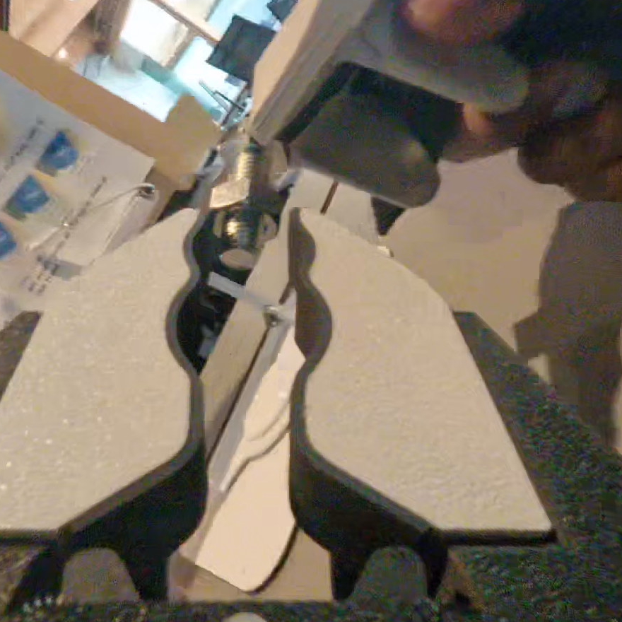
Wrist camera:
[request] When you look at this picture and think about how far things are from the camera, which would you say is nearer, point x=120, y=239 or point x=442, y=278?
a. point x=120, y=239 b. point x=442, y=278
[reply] b
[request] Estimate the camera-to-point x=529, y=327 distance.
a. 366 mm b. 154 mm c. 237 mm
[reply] c
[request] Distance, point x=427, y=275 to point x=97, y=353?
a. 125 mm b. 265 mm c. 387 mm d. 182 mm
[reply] b
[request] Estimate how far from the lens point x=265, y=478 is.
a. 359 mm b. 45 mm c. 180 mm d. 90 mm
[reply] a
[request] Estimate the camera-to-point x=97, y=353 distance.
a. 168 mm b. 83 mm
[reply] b
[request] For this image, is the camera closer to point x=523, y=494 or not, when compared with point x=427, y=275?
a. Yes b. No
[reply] a
